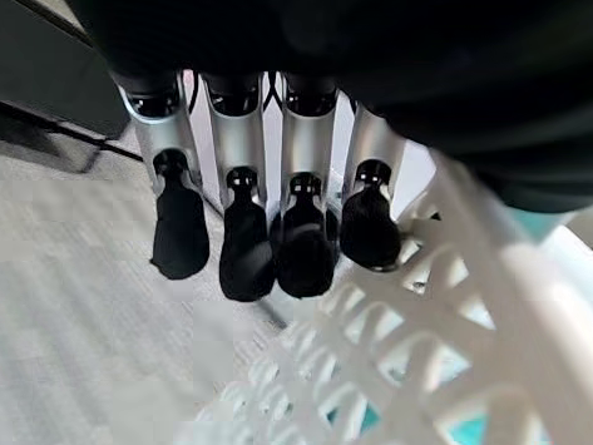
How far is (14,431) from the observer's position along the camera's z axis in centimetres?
64.6

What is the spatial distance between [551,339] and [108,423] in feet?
2.91

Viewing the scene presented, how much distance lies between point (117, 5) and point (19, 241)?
1141 mm

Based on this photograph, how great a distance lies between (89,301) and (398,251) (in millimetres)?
1029

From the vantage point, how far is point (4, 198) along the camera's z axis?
1.06m

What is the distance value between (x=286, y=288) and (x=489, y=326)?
0.162 feet

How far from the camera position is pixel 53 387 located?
74.8 cm

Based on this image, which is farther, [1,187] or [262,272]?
[1,187]

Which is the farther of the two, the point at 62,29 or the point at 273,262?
the point at 62,29

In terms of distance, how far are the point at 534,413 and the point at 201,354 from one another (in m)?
1.10

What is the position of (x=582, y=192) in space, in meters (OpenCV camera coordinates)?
(0.065, -0.007, 0.092)

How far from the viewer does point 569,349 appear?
0.240 ft

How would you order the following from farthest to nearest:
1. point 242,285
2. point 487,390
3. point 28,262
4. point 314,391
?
point 28,262 > point 314,391 > point 242,285 > point 487,390

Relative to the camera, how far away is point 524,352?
0.08m

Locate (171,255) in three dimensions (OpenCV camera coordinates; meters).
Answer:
(-0.037, 0.010, 0.113)

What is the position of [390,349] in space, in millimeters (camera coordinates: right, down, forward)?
(27, 36, 113)

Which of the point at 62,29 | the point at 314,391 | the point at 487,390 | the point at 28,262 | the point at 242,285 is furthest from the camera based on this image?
the point at 62,29

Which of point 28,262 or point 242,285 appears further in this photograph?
point 28,262

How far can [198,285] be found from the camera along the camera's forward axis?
1336 millimetres

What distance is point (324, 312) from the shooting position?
5.71 inches

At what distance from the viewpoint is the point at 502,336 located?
0.277 feet

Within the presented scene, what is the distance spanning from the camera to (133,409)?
32.27 inches

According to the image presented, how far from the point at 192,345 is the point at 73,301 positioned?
327 millimetres
